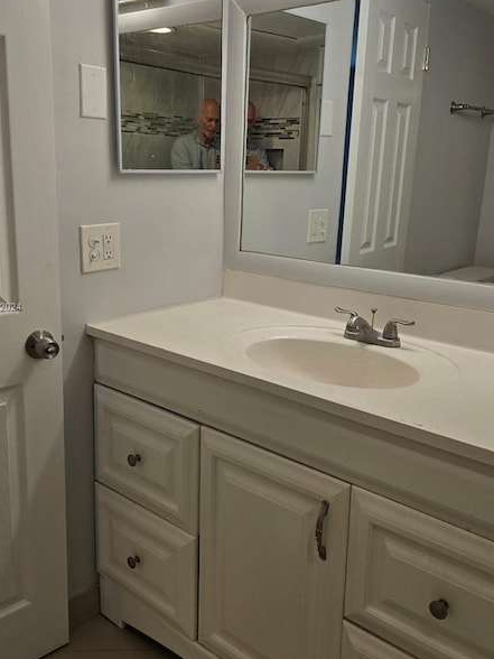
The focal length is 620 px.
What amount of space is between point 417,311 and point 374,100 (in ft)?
1.82

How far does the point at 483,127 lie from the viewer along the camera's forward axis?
140 cm

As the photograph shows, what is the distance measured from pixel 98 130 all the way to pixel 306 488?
985 mm

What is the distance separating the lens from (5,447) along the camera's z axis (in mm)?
1439

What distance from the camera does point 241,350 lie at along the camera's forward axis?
1.46 metres

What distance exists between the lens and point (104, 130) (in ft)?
5.04

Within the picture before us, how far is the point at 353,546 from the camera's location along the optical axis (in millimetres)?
1180

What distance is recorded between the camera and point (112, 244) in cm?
161

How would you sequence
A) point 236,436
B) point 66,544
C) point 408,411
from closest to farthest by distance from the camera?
1. point 408,411
2. point 236,436
3. point 66,544

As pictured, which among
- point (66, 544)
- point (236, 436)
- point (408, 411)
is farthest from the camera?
point (66, 544)

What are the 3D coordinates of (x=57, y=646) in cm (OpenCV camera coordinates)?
(-50, 84, 167)

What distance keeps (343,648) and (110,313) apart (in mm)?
964

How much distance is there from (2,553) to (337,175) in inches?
50.6

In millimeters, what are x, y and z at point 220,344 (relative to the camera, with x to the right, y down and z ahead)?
(-64, 35, 1474)

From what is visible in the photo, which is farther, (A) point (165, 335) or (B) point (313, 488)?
(A) point (165, 335)

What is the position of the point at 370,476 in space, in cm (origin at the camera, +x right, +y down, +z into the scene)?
(22, 27, 114)

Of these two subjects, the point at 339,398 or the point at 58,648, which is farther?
the point at 58,648

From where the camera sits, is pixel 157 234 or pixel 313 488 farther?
pixel 157 234

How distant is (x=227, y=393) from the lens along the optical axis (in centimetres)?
134

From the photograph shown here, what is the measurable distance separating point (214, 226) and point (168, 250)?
0.19m

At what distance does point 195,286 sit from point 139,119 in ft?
1.70

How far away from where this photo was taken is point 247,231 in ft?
6.16

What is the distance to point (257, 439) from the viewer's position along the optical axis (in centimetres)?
131
